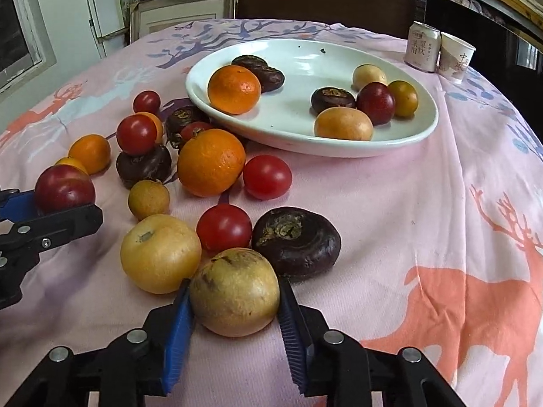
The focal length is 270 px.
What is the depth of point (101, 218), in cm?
14.2
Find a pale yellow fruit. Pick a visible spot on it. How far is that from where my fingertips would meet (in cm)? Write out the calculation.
Where the fingertips would meet: pixel (239, 292), depth ≈ 12.9 cm
Pale yellow fruit: pixel (161, 253), depth ≈ 11.9 cm
Ahead = object depth - fingertip depth = 11.9 - 12.9 = -1.0 cm
Right of the fingertips ≈ -3.6 cm
Down from the fingertips ≈ -2.1 cm
Distance = sqrt(ahead^2 + right^2 + down^2) = sqrt((-1.0)^2 + (-3.6)^2 + (-2.1)^2) = 4.3 cm
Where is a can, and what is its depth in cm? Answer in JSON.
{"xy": [422, 46], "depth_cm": 31.3}
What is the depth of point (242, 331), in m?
0.10
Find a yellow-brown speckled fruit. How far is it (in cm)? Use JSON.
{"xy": [235, 292], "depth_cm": 10.0}
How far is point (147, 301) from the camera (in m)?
0.14
